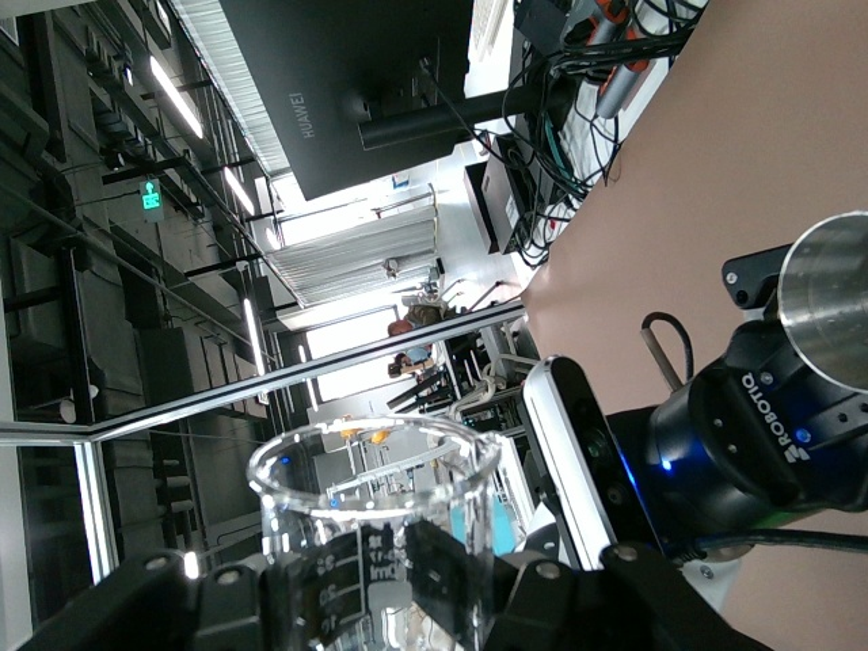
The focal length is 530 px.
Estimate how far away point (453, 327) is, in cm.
135.4
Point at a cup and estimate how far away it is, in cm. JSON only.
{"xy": [377, 536], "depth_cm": 9.2}
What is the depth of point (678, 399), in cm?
21.1
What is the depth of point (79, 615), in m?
0.083
